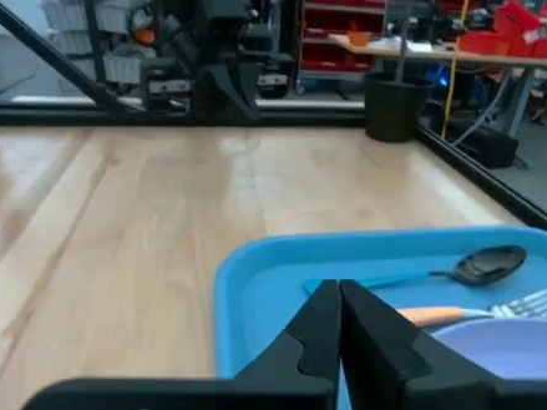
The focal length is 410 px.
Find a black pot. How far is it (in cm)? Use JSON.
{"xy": [393, 99], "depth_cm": 61.7}
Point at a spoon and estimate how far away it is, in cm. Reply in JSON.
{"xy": [492, 262], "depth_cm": 34.7}
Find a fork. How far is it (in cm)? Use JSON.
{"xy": [542, 304], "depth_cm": 32.9}
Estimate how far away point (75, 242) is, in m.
0.362
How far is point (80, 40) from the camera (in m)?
2.208
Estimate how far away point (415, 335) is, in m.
0.072
